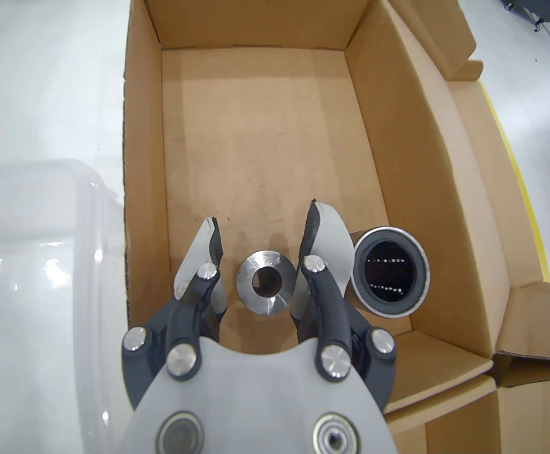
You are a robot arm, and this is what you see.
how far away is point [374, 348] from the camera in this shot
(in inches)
around 2.6 in
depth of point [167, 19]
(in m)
around 0.174 m
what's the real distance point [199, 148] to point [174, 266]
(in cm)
around 10.5 cm
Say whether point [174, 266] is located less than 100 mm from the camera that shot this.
no
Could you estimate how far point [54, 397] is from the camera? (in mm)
around 140 mm
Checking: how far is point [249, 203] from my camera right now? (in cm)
around 18.3 cm
